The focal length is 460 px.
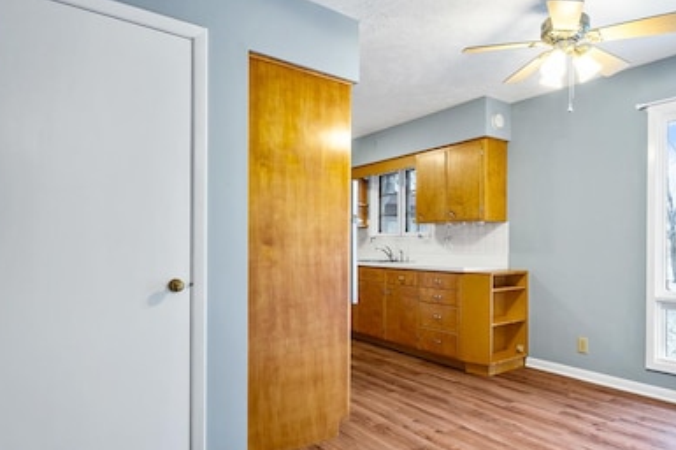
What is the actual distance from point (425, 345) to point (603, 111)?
8.46 ft

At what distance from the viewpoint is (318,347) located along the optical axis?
2599 mm

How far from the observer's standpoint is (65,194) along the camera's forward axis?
1.96 meters

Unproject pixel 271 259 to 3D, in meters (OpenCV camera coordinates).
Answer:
(-0.33, 0.18, 2.47)

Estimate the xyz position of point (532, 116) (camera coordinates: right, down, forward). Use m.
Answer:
(1.83, -1.00, 4.15)

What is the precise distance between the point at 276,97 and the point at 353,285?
1130mm

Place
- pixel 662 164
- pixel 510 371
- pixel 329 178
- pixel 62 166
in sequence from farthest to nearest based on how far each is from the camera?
pixel 510 371 → pixel 662 164 → pixel 329 178 → pixel 62 166

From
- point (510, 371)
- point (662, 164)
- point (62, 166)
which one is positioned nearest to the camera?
point (62, 166)

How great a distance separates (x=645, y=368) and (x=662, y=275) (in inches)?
28.1

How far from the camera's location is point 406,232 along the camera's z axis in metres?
5.70

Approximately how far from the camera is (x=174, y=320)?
216 cm

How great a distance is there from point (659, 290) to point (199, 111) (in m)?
3.26

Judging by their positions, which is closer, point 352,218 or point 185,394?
point 185,394

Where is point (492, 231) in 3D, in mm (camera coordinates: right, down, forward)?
(1591, 68, 4551)

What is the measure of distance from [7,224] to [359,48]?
6.95ft

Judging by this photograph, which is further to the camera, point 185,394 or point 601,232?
point 601,232

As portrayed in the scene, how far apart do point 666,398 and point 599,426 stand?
84cm

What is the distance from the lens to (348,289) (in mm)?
2710

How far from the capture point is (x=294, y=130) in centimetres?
256

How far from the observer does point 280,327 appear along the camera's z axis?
2.49 metres

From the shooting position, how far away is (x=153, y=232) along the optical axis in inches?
83.6

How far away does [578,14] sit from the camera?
216 cm

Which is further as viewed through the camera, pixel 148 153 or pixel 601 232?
pixel 601 232
